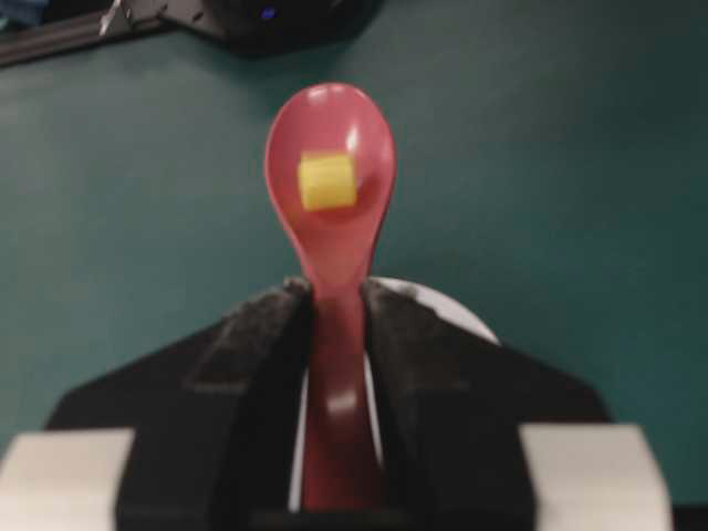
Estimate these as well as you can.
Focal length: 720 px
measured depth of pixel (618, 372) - 393 millimetres
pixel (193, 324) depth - 450 millimetres
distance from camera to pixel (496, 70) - 545 millimetres
